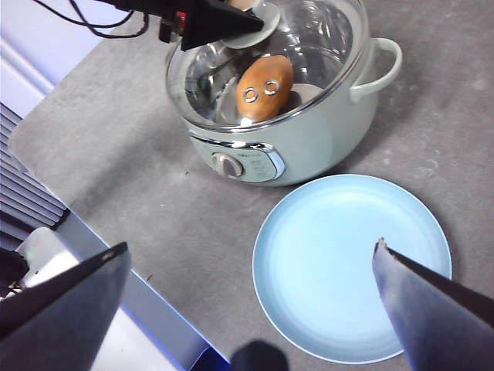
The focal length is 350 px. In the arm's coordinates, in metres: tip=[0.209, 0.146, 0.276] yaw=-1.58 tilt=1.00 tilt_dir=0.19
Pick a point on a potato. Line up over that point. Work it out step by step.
Potato: pixel (264, 85)
Going straight down, the gripper lands at: (326, 355)
Offset right in the image ≈ -0.031 m
Offset up in the image ≈ 0.280 m
Image right, in the arm's axes = (cos(yaw), sin(yaw)) = (cos(-1.58), sin(-1.58)) = (-0.009, -1.000)
Image up, in the arm's axes = (-sin(yaw), cos(yaw)) = (1.000, -0.009)
Move = offset right × image right + offset up × image up = -0.031 × (-0.009, -1.000) + 0.280 × (1.000, -0.009) = (0.280, 0.028) m
New position = tip + move = (0.209, 0.146) + (0.280, 0.028) = (0.489, 0.174) m
Distance to move = √(0.280² + 0.028²) = 0.281 m
Lined up before moving (within 0.02 m)? 0.281 ≥ 0.02, so no
